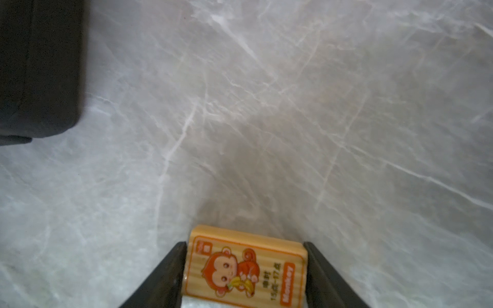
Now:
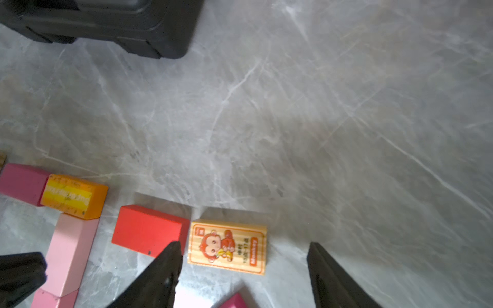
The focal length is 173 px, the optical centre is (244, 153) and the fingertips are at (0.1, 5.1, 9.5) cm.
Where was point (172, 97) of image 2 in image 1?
[75, 195]
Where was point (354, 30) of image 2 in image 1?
[310, 29]
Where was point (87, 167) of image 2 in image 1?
out of view
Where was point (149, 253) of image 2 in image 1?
out of view
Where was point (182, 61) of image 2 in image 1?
[76, 132]
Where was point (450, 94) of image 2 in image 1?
[442, 86]
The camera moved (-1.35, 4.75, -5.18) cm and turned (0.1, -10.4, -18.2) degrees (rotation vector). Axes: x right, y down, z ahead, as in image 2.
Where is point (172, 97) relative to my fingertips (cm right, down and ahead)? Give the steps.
Same point in image 1: (75, 195)
Lens distortion: small, but non-square pixels can throw off triangulation
Estimated depth ≈ 17.8 cm
Right of the camera ≈ -7.4 cm
Down from the camera ≈ -5.4 cm
Offset = (right, down, depth) − fingertips = (-7.4, -5.4, 17.8) − (0.1, 5.1, 9.5) = (-7.5, -10.5, 8.3) cm
Between the fingers? no
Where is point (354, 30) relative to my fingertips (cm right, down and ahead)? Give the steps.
Same point in image 1: (310, 29)
Lens distortion: small, but non-square pixels can throw off triangulation
Estimated depth ≈ 15.8 cm
Right of the camera ≈ 10.1 cm
Down from the camera ≈ -10.5 cm
Offset = (right, down, depth) − fingertips = (10.1, -10.5, 15.8) − (0.1, 5.1, 9.5) = (10.0, -15.6, 6.3) cm
Between the fingers? no
